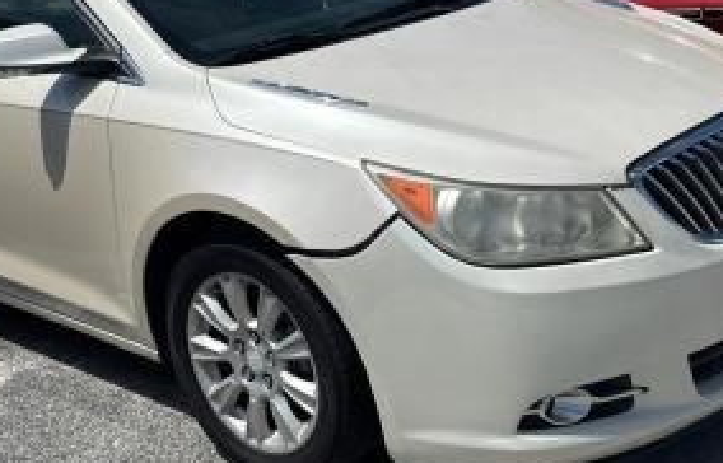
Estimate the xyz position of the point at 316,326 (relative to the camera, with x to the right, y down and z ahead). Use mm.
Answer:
(-108, 229, 3149)

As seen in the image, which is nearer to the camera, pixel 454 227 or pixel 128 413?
pixel 454 227

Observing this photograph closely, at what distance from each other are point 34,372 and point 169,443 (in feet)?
2.61

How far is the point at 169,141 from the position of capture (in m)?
3.39

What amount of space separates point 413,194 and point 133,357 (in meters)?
1.78

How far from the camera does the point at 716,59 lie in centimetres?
368

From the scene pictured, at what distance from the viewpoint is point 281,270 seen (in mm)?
3166

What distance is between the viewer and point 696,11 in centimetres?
564

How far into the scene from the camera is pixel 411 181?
2974 mm

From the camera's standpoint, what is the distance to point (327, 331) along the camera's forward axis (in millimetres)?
3140

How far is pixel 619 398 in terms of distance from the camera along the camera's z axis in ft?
9.92

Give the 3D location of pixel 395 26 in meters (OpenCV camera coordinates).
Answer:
(0.10, -0.62, 3.84)

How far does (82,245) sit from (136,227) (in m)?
0.31

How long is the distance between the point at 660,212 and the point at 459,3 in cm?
136

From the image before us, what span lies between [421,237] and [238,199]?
51cm

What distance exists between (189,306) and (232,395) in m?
0.26

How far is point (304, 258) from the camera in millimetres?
3096

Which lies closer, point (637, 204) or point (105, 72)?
point (637, 204)

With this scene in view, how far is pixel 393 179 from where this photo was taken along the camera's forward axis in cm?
299

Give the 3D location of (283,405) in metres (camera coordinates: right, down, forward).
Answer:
(-0.20, 0.45, 3.38)
